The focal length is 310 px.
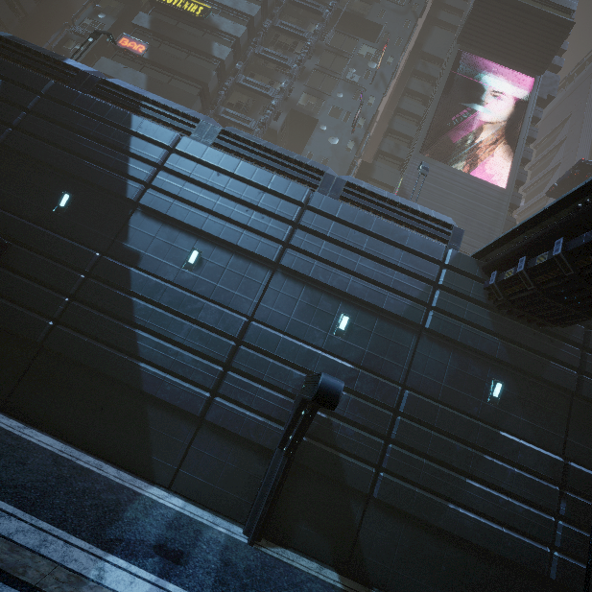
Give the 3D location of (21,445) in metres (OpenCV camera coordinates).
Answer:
(-7.57, 4.13, 8.35)

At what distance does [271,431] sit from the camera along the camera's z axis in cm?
1002

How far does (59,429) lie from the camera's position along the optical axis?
9716 mm

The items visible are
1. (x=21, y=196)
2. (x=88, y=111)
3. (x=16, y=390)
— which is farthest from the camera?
(x=88, y=111)

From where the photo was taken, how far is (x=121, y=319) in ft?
35.5

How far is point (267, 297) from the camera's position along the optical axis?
11.5 metres

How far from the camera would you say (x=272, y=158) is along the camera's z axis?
44.3ft

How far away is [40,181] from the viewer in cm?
1202

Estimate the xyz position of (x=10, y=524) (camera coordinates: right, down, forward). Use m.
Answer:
(-5.32, 4.25, 5.61)

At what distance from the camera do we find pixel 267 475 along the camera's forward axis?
9412mm

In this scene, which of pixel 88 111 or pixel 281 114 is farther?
pixel 281 114

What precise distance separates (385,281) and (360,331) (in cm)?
217

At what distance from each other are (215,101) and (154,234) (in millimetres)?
20500

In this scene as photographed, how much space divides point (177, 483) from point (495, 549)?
1022 cm

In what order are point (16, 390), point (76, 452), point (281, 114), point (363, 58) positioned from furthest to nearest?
point (363, 58) > point (281, 114) > point (16, 390) > point (76, 452)

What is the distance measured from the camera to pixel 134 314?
10.7 meters

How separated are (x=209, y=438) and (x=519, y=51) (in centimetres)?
4361

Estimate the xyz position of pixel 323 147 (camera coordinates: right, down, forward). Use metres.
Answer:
(2.57, -13.80, 28.73)

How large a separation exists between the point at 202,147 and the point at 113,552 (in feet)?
43.2

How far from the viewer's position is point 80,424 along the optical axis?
32.2 ft

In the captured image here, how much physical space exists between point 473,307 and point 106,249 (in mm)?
14108

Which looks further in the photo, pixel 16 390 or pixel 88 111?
pixel 88 111

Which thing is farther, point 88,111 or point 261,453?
point 88,111
